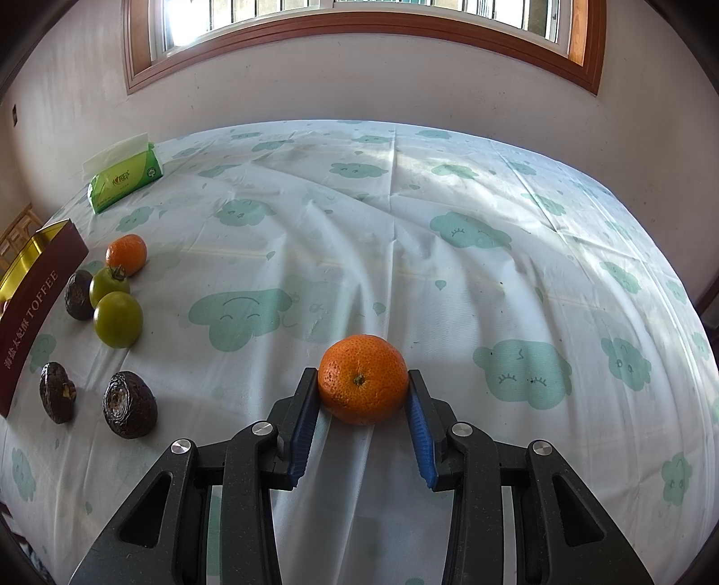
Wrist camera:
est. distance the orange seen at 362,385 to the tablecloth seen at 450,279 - 4 inches
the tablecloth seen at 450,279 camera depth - 7 inches
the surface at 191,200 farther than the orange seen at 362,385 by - 6 inches
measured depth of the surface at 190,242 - 8 inches
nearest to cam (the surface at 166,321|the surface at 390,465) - the surface at 390,465
